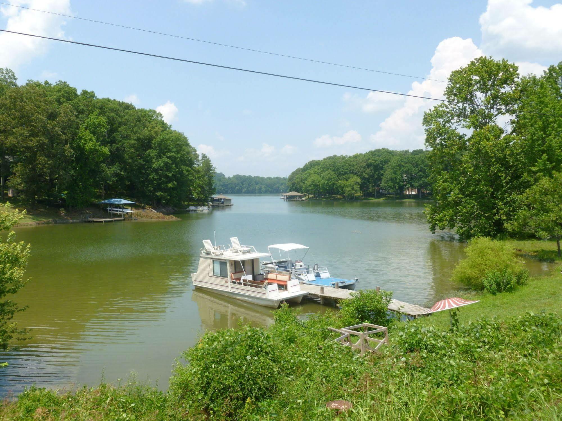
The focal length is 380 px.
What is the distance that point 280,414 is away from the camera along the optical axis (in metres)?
5.80

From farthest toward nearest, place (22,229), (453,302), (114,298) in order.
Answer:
(22,229), (114,298), (453,302)

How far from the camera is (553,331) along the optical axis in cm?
686

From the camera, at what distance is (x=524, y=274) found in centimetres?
1639

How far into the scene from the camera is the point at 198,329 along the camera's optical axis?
15.8 m

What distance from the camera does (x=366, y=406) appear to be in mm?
5254

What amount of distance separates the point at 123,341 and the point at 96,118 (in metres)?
55.7

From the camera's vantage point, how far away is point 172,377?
8203 mm

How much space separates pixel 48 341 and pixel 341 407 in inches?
507

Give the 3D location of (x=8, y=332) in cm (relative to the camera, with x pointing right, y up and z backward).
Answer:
(-721, -322, -1015)

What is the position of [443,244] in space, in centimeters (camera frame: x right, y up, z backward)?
(1460, -309, -3453)

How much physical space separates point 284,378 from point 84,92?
75.8 metres

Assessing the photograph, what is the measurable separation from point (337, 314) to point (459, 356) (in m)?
8.60

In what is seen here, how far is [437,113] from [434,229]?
10.7m

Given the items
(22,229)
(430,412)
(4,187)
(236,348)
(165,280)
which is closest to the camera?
(430,412)

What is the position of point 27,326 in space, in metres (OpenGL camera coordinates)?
(-10.18, -4.65, -15.41)

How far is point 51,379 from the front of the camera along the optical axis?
11.0 metres

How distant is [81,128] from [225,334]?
58809 millimetres

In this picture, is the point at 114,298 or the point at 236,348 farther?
the point at 114,298

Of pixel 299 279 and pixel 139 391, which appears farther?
pixel 299 279

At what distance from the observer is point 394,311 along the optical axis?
15570 millimetres

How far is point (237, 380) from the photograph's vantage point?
6930mm

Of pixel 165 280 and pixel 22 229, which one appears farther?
pixel 22 229
